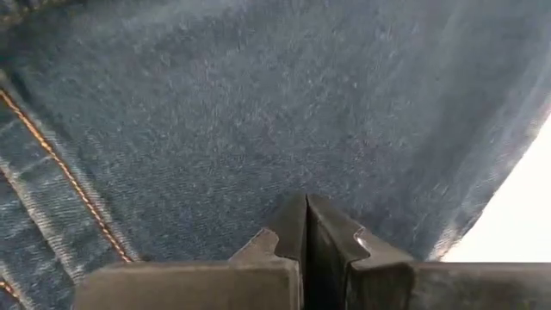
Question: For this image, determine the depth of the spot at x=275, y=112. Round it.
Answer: ~13 cm

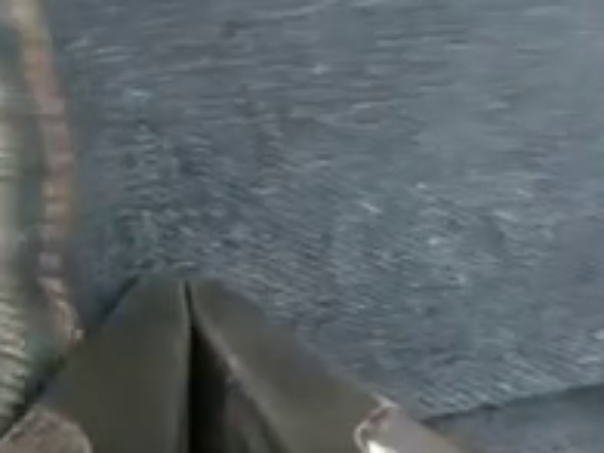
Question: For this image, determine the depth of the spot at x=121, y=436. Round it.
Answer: ~7 cm

